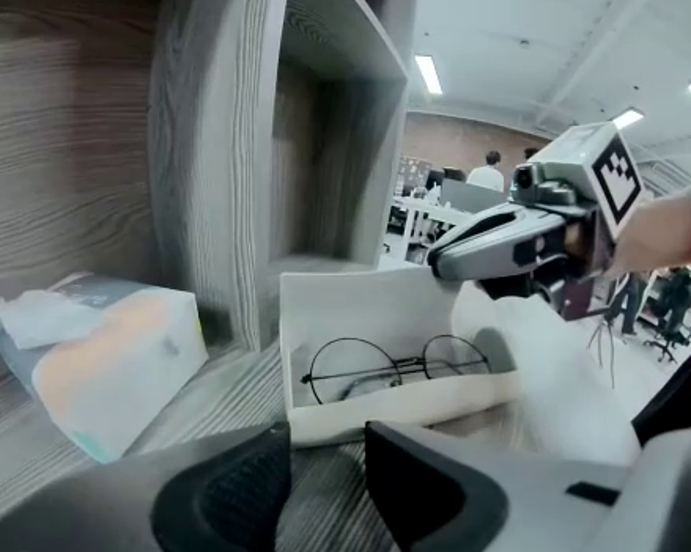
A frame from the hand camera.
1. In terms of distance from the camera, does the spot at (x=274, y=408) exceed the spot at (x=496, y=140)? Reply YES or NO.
NO.
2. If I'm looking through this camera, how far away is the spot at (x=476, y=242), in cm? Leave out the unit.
16.2
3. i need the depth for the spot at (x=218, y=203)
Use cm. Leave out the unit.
12.6
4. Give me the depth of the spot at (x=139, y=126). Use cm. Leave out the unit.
13.0
